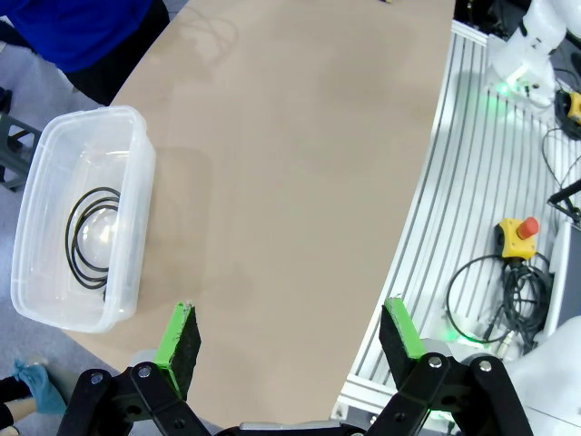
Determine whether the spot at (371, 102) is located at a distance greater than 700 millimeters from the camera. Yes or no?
no
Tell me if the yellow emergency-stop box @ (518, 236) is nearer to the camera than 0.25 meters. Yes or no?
no
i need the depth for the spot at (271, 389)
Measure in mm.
445 millimeters
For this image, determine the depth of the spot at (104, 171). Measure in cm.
52.6 centimeters
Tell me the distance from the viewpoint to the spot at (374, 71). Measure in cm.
56.3 centimeters
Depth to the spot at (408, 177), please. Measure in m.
0.512 meters
